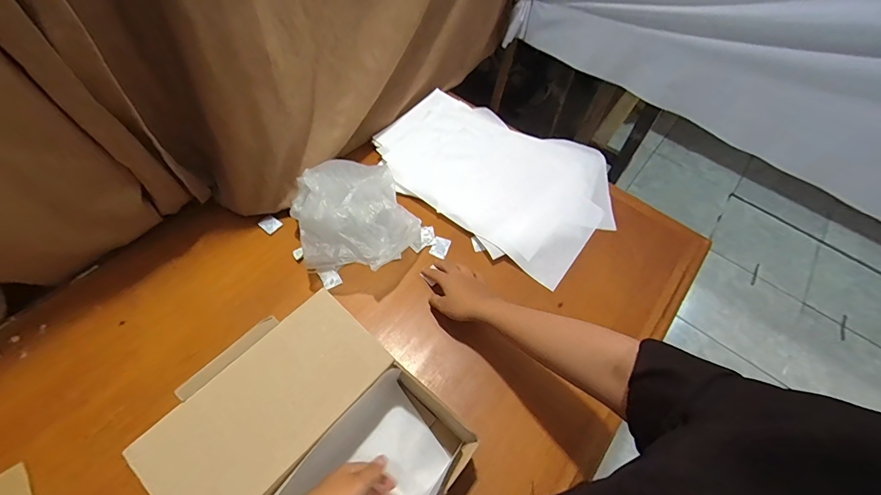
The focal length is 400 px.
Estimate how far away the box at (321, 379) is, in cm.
48.3
